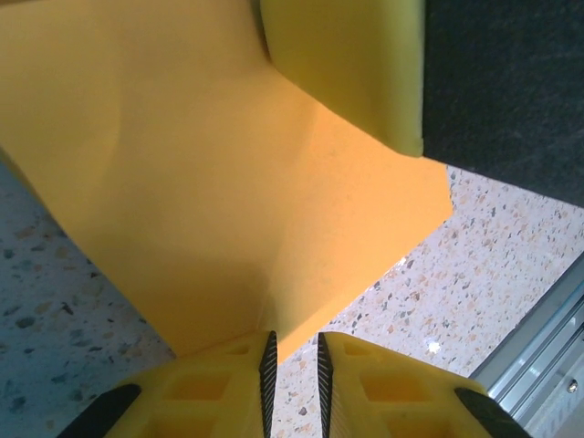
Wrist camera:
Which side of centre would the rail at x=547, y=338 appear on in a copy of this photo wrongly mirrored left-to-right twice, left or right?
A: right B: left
A

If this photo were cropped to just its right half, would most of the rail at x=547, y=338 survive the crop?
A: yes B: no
A

